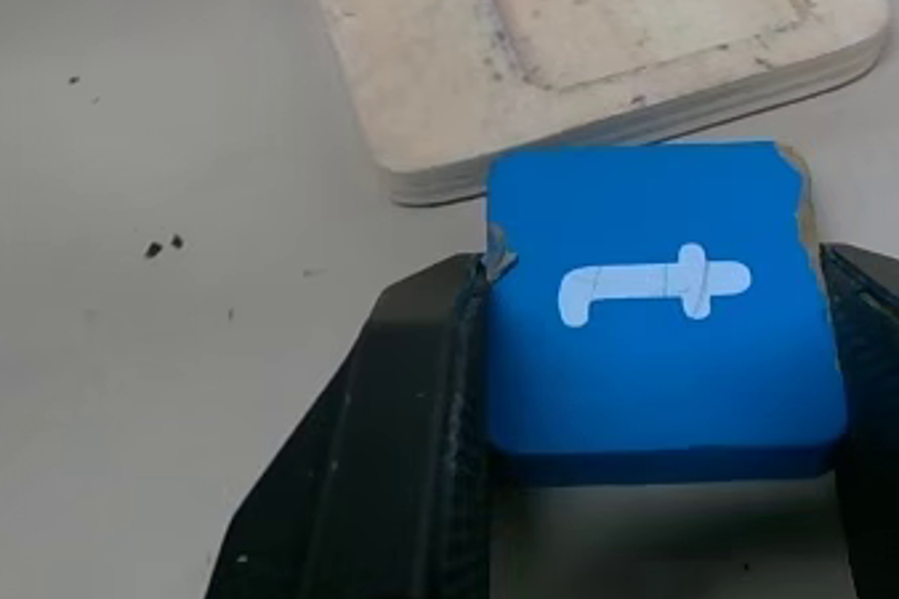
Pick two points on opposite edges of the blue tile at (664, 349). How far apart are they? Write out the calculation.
True size ≈ 3.0 cm
Edge pixels: (655, 148), (670, 481)
Size in pixels = √((670 − 655)² + (481 − 148)²) = 333 px
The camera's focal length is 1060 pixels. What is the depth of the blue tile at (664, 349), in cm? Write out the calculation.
Depth = focal length × true size ÷ size in pixels = 1060 × 3.0 ÷ 333 = 9.5 cm
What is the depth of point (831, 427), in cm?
8.3
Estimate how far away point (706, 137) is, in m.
0.111
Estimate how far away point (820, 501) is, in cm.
9.1
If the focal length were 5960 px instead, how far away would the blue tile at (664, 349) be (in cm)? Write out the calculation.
Depth = focal length × true size ÷ size in pixels = 5960 × 3.0 ÷ 333 = 53.7 cm
